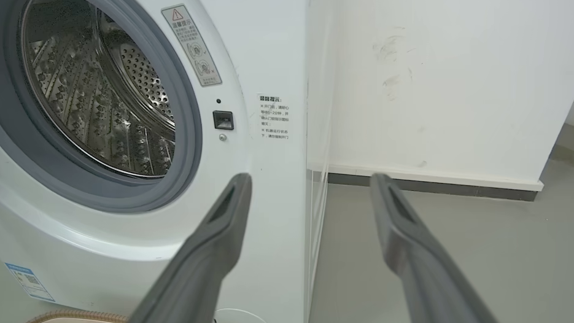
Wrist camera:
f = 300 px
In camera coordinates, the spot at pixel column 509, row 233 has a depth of 818 mm.
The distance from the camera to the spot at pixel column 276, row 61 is 287 mm.
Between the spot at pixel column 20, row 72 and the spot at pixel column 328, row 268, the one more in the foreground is the spot at pixel column 20, row 72.
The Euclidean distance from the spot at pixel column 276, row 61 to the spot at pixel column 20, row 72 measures 443 mm.
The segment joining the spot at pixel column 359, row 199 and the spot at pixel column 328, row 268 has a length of 306 mm.
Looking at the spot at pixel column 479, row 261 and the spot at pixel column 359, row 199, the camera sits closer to the spot at pixel column 479, row 261.
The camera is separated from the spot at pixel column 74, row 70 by 687 mm.
